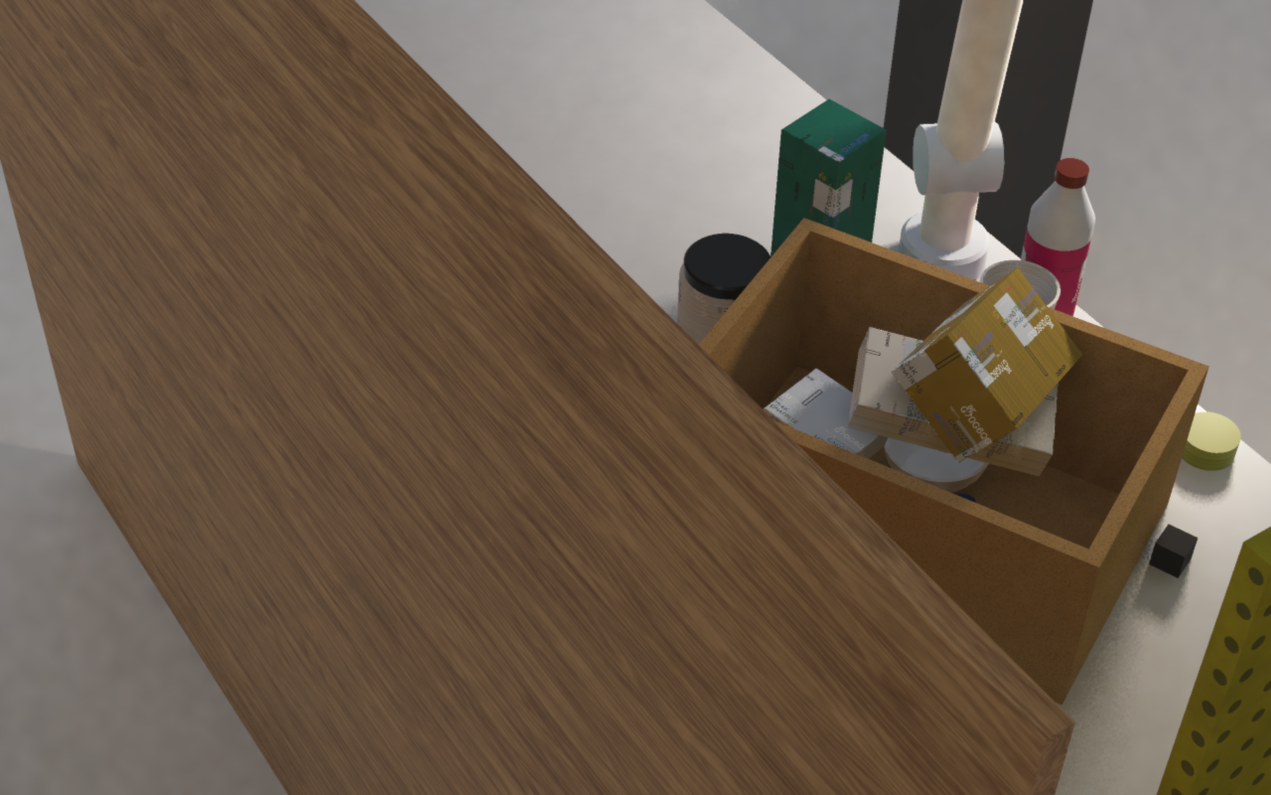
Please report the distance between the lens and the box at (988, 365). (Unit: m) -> 1.60m or so.
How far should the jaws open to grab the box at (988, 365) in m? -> Around 0.11m, I'd say.
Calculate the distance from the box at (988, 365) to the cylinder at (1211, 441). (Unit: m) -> That's roughly 0.33m.
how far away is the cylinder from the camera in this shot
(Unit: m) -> It's 1.81m away.
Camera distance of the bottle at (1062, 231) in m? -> Roughly 1.86m from the viewpoint.
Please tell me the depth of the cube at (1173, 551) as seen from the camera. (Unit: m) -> The camera is 1.71m from the cube at (1173, 551).
